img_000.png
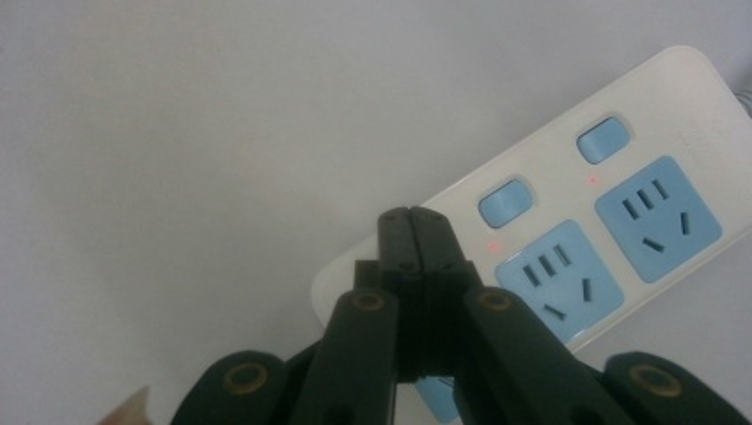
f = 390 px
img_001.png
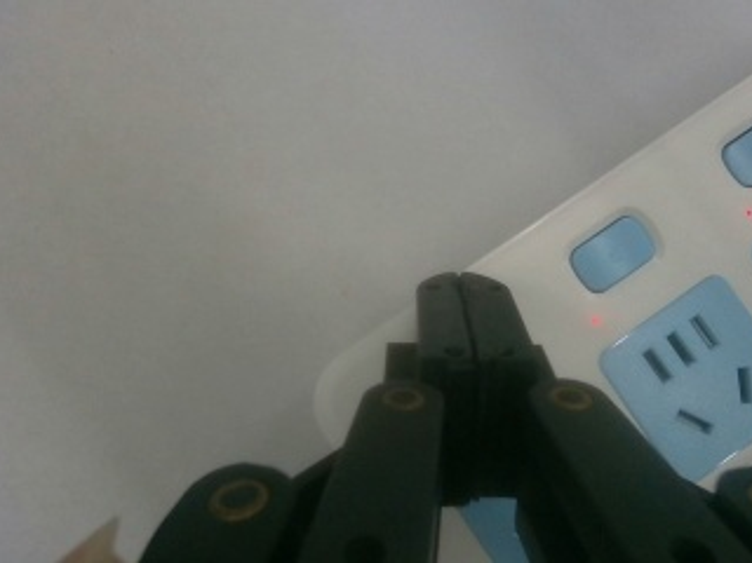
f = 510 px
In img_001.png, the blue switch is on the right.
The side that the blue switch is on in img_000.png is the right.
